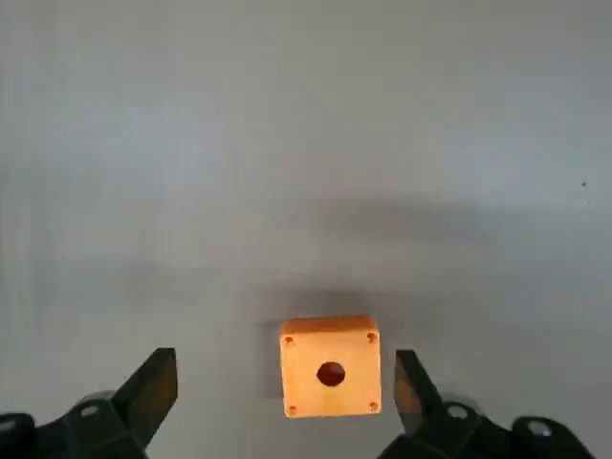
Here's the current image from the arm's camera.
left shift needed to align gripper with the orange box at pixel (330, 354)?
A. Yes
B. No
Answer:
B
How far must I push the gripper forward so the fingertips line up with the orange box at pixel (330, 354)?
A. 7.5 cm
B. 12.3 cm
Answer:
B
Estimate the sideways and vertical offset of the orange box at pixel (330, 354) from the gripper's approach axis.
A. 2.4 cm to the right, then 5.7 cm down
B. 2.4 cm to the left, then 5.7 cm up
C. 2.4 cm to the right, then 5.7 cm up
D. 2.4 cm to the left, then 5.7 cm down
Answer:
A
